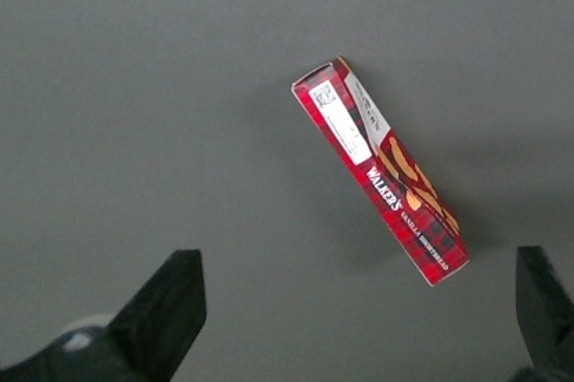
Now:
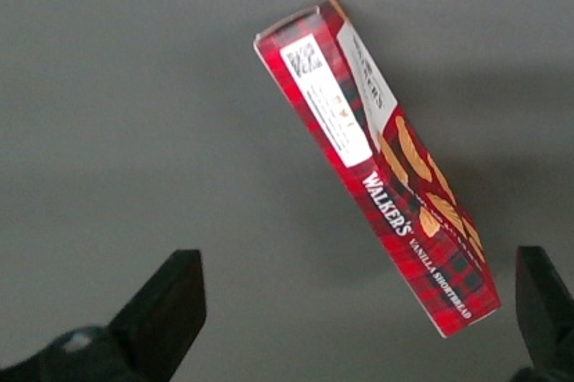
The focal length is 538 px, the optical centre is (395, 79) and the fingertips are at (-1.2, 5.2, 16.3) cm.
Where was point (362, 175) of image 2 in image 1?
[366, 169]
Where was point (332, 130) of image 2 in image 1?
[345, 141]
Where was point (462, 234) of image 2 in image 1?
[440, 213]
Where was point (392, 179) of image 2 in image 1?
[386, 172]
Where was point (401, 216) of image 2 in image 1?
[394, 196]
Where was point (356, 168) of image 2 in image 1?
[361, 165]
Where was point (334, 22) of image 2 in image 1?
[342, 72]
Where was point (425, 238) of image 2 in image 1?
[411, 211]
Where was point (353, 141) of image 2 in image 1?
[359, 147]
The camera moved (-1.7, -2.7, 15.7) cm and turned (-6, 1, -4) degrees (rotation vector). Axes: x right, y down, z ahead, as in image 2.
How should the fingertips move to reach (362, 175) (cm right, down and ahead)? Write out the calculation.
Same point in image 1: (366, 169)
Lens distortion: small
With the camera's turn undone = (366, 169) rotated by (6, -1, 4) degrees = (353, 109)
Disparity in y = 109 - 175 = -66 px
Pixels from centre = 109 - 79 = 30 px
Depth = (focal length * move down - pixels from centre * move ahead) / disparity = (538 * (-2.7) - 30 * 15.7) / (-66) = (-1452.6 - 471) / (-66) = -1923.6 / (-66) = 29.1 cm
Right of the camera = (x - centre x) * depth / focal length = (362 - 395) * 29.1 / 538 = -1.8 cm
Down from the camera = (y - centre y) * depth / focal length = (175 - 79) * 29.1 / 538 = 5.2 cm
Offset = (right, down, depth) - fingertips = (-1.8, 5.2, 29.1) - (-1.2, 5.2, 16.3) = (-0.6, 0.0, 12.8) cm
Between the fingers? no
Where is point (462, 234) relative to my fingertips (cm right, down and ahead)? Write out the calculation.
Same point in image 1: (440, 213)
Lens distortion: small
With the camera's turn undone = (440, 213) rotated by (6, -1, 4) degrees = (422, 157)
Disparity in y = 157 - 234 = -77 px
Pixels from centre = 157 - 79 = 78 px
Depth = (focal length * move down - pixels from centre * move ahead) / disparity = (538 * (-2.7) - 78 * 15.7) / (-77) = (-1452.6 - 1224.6) / (-77) = -2677.2 / (-77) = 34.8 cm
Right of the camera = (x - centre x) * depth / focal length = (462 - 395) * 34.8 / 538 = 4.3 cm
Down from the camera = (y - centre y) * depth / focal length = (234 - 79) * 34.8 / 538 = 10.0 cm
Offset = (right, down, depth) - fingertips = (4.3, 10.0, 34.8) - (-1.2, 5.2, 16.3) = (5.5, 4.8, 18.5) cm
Between the fingers? no
